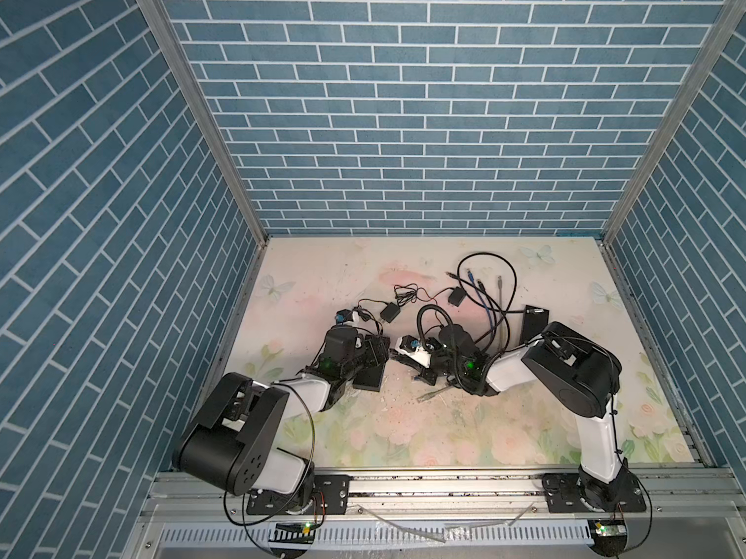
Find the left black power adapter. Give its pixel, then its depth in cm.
(391, 311), 103.0 cm
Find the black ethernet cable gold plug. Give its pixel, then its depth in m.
(459, 278), 1.116 m
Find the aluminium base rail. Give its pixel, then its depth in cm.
(346, 513), 73.3 cm
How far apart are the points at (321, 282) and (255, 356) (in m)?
0.281
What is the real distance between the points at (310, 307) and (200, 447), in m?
0.634
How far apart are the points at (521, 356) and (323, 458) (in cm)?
51.9
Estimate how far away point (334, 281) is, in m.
1.123
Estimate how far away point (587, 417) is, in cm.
53.5
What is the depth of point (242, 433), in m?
0.448
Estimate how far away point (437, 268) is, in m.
1.151
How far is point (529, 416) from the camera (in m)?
0.866
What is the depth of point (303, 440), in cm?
82.7
